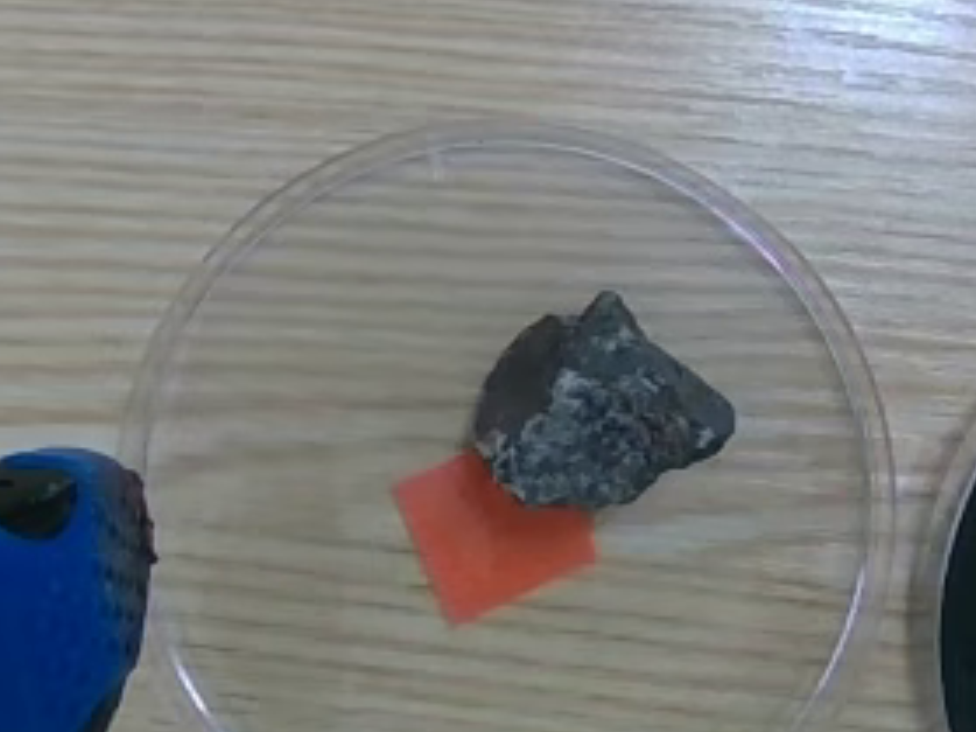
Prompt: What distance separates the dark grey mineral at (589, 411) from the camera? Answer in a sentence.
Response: The dark grey mineral at (589, 411) has a depth from the camera of 6.5 inches.

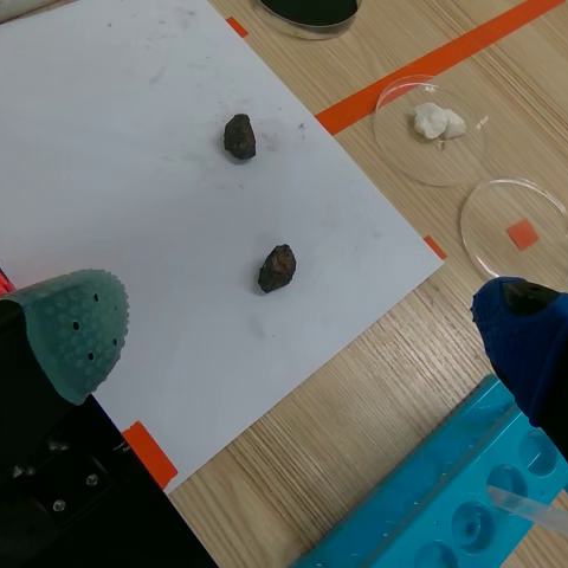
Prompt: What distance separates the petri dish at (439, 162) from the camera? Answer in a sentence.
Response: The petri dish at (439, 162) has a depth from the camera of 13.0 inches.

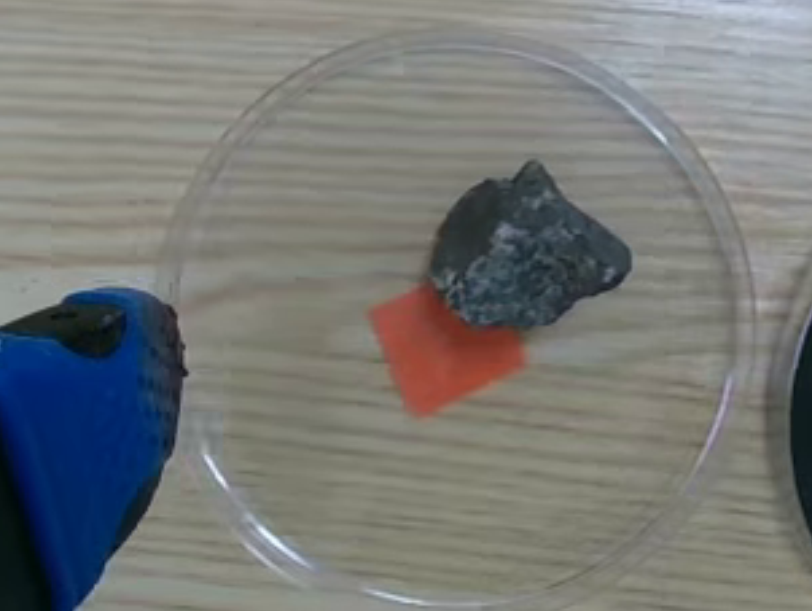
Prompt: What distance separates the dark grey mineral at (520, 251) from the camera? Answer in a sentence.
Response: The dark grey mineral at (520, 251) has a depth from the camera of 6.6 inches.

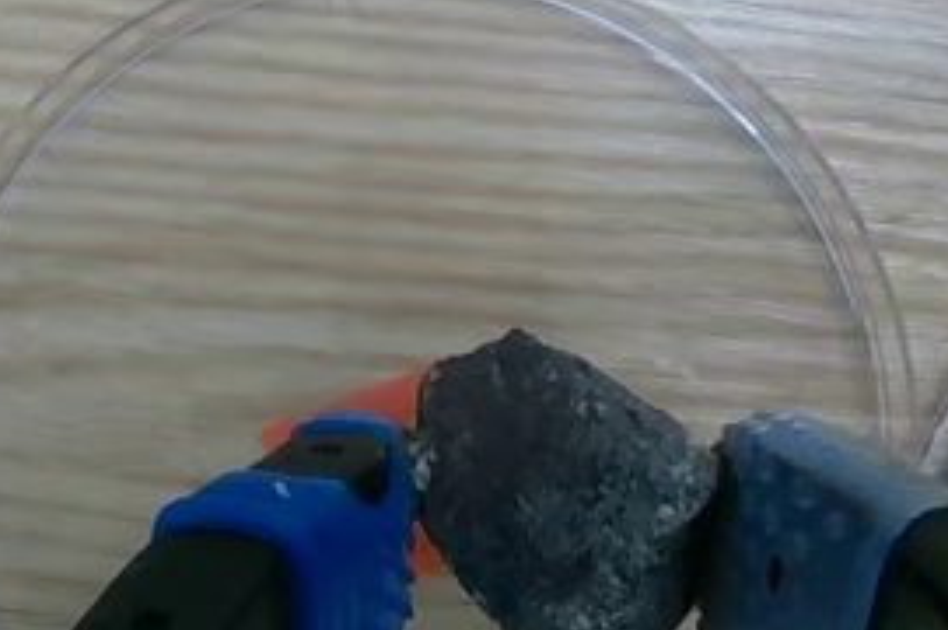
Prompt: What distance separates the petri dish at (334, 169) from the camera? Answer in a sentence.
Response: The petri dish at (334, 169) has a depth from the camera of 5.3 inches.

